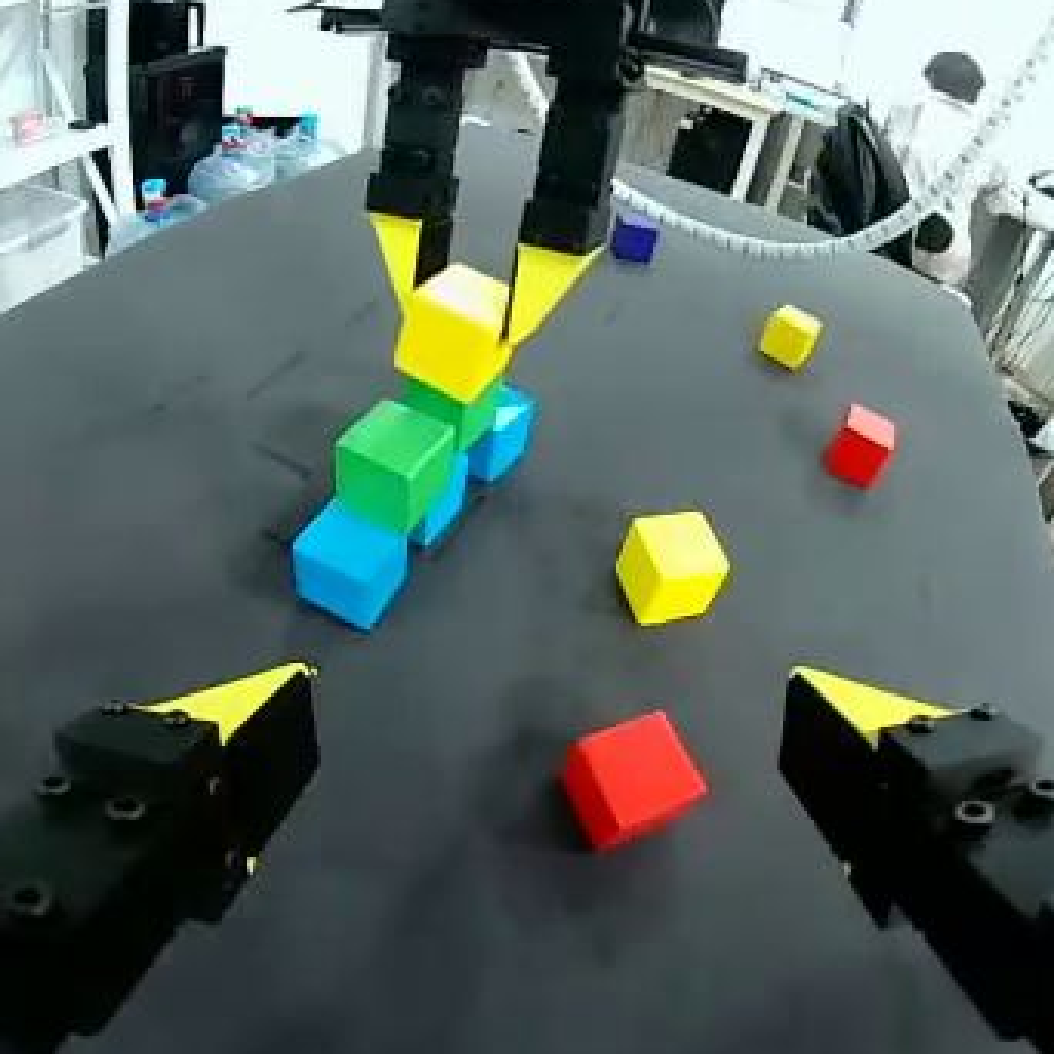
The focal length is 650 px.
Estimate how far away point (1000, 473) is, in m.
0.385
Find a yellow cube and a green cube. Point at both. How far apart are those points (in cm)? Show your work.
Yellow cube: pixel (673, 565), depth ≈ 23.2 cm
Green cube: pixel (389, 457), depth ≈ 20.6 cm
Offset in the image plane ≈ 10.5 cm
Depth offset = 23.2 - 20.6 = 2.6 cm
Total distance = √(offset in the image plane² + depth offset²) = √(10.5² + 2.6²) = 10.8 cm
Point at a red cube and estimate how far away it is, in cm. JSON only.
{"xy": [630, 778], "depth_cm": 16.6}
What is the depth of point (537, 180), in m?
0.181
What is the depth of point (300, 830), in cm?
15.9
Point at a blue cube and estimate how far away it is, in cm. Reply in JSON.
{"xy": [349, 565], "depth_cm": 20.5}
